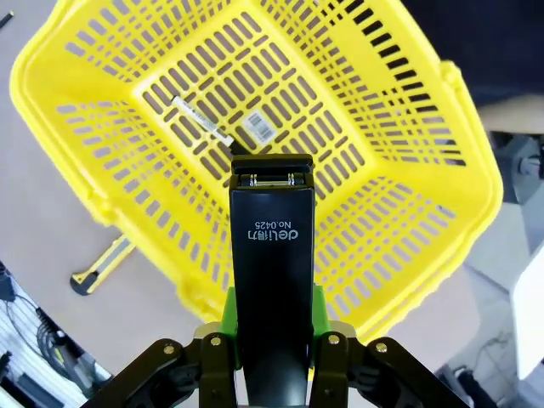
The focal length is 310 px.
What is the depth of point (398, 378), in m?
0.080
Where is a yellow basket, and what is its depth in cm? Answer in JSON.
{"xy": [342, 81], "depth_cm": 31.6}
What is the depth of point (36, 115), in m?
0.160
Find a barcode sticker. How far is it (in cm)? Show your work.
Position in the image: (261, 129)
Opposite edges: (249, 115), (270, 140)
Apparent span = √((270 − 249)² + (140 − 115)²) = 33 px
Physical span ≈ 4.0 cm
Depth = focal length × physical span ÷ apparent span = 310 × 4.0 ÷ 33 = 37.6 cm
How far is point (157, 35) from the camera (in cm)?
26.0
